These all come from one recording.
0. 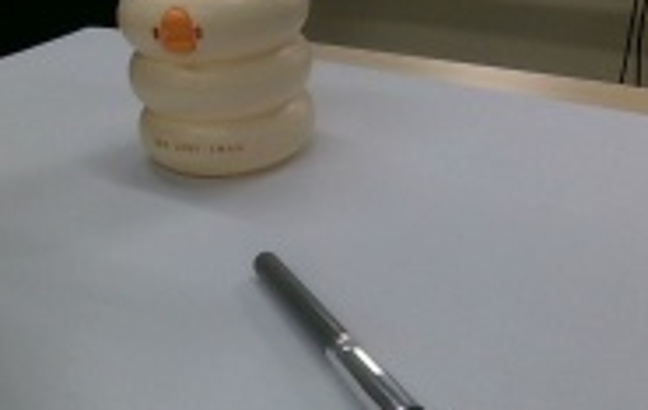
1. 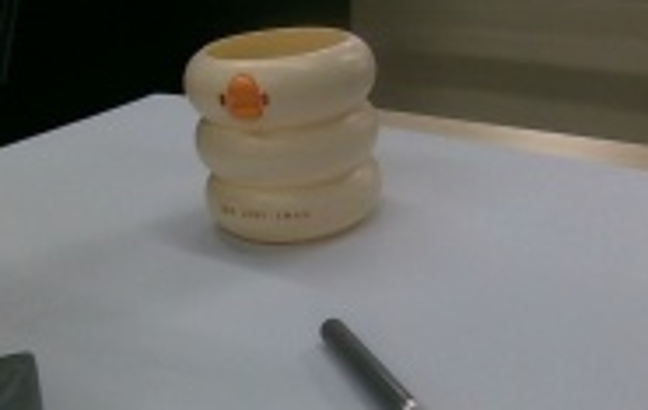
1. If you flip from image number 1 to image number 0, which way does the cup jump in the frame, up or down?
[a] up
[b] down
[a]
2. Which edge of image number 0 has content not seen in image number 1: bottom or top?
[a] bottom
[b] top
[a]
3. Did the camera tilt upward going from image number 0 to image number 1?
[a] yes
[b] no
[a]
